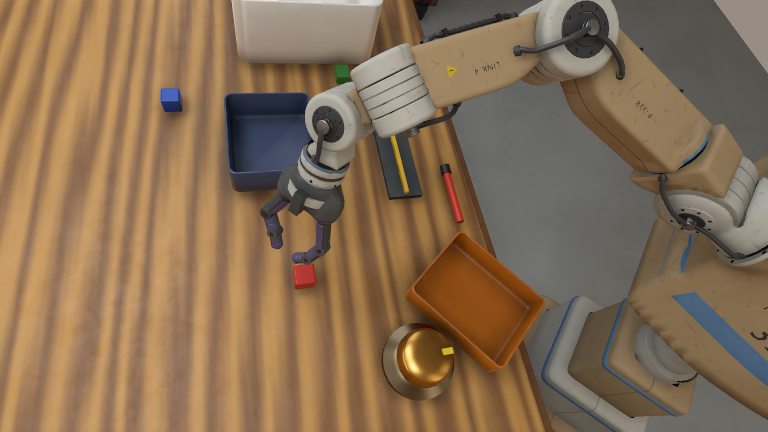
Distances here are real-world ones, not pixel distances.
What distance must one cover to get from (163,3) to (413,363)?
3.087 feet

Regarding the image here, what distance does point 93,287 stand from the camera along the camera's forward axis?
673 millimetres

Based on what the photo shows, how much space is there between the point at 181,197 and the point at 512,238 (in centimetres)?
149.1

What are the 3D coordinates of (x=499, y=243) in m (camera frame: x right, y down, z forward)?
(0.512, 0.122, 1.891)

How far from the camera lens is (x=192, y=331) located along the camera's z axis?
67.5 cm

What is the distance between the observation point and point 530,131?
2.235 metres

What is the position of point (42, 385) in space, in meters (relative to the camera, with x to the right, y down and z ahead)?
(-0.483, 0.240, 0.604)

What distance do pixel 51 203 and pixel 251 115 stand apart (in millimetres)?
374

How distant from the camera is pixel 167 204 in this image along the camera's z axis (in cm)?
75.8

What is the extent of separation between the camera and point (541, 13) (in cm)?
43.7

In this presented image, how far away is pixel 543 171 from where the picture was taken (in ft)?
6.991

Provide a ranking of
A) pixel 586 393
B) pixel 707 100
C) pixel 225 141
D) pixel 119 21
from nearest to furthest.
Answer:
pixel 225 141, pixel 119 21, pixel 586 393, pixel 707 100

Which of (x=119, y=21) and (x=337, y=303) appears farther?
(x=119, y=21)

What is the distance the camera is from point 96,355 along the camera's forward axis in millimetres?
634

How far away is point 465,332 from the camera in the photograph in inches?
29.94

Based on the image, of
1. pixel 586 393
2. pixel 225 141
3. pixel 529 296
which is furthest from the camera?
pixel 586 393

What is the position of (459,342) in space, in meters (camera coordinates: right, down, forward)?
(0.129, 0.216, 0.730)

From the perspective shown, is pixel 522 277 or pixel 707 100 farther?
pixel 707 100

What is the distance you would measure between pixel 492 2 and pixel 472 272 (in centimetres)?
239.3

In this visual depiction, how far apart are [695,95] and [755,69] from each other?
28.21 inches

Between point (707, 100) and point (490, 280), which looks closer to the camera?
point (490, 280)

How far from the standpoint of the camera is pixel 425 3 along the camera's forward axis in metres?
2.364

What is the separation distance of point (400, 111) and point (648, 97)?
0.956 feet
